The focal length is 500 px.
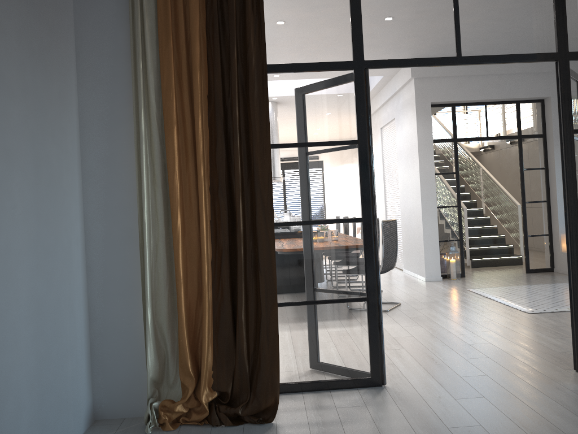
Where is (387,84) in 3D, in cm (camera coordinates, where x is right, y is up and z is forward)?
(176, 213, 894)

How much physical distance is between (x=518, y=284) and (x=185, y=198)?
5525 millimetres

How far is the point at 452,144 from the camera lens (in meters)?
7.79

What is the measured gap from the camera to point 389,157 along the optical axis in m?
9.45

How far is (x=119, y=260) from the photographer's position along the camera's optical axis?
3.01 metres

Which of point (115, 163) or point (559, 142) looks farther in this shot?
point (559, 142)

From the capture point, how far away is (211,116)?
2972mm

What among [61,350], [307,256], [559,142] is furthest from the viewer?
[559,142]

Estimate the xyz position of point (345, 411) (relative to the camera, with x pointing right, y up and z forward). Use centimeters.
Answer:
(33, -121, 292)

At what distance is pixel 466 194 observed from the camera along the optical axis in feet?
35.6

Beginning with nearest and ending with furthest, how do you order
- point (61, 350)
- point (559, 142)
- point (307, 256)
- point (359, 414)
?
point (61, 350) → point (359, 414) → point (307, 256) → point (559, 142)

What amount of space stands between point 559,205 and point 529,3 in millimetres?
5138

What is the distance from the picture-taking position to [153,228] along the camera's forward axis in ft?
9.70

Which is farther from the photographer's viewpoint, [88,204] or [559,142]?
[559,142]

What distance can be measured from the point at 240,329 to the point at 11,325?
3.89 feet

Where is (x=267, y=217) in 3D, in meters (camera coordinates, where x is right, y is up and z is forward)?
(-0.12, -0.08, 2.88)

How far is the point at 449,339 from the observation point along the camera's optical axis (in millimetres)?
4305

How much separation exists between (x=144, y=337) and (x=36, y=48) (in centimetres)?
170

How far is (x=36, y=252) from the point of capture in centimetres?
237

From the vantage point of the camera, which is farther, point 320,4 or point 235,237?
point 320,4

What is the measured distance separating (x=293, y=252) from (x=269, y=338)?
0.65 meters

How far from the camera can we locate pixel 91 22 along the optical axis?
303 centimetres

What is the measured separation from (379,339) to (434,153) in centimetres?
506
